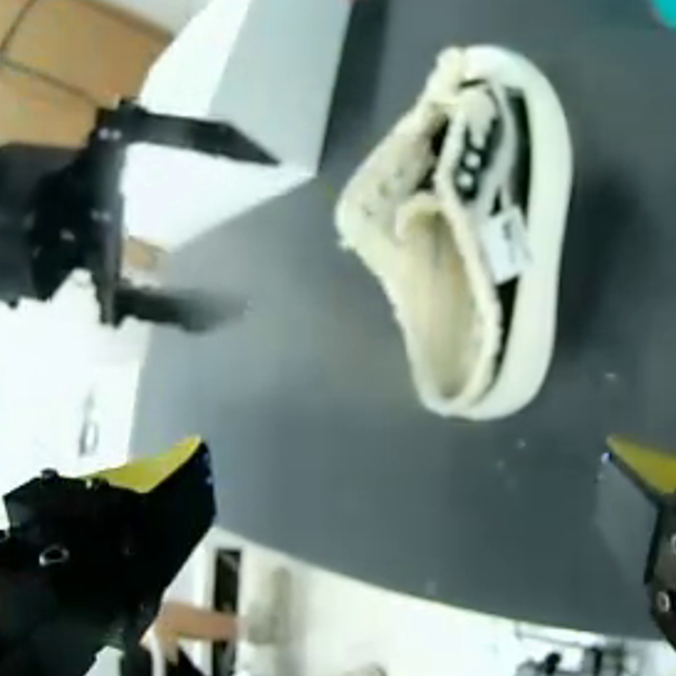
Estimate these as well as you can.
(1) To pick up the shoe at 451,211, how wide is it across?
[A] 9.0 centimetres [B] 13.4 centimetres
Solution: [B] 13.4 centimetres
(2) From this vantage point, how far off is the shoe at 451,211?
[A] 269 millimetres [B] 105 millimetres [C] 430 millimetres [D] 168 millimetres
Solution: [A] 269 millimetres
